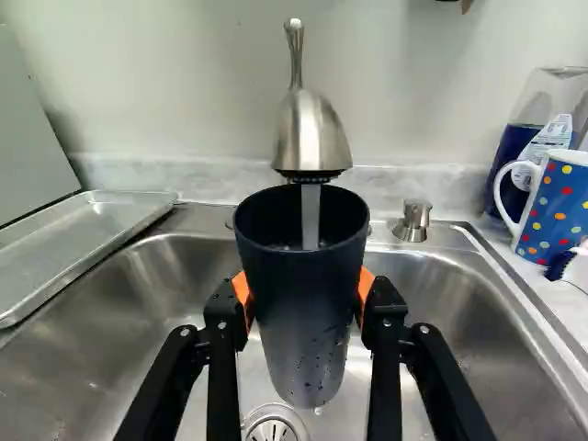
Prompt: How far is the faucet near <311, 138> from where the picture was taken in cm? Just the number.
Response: 12.8

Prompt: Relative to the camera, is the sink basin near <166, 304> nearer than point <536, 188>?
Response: No.

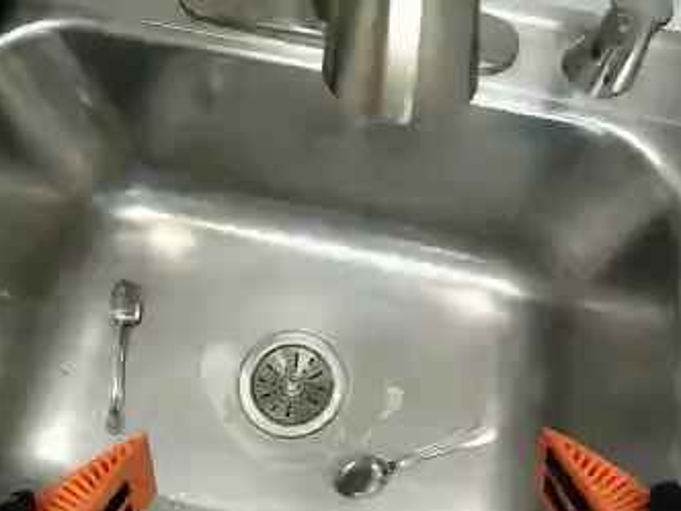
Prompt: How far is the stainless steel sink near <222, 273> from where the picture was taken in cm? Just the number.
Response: 53.7

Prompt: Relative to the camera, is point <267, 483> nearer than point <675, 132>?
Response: No.

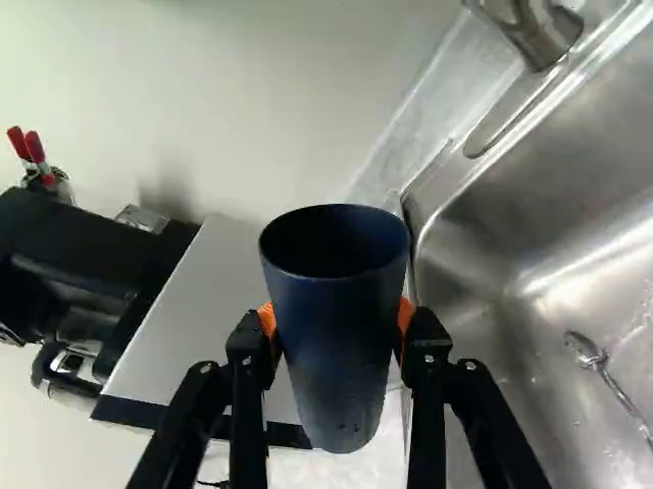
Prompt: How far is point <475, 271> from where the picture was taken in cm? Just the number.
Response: 38.5

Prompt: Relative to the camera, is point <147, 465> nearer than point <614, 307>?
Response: Yes.

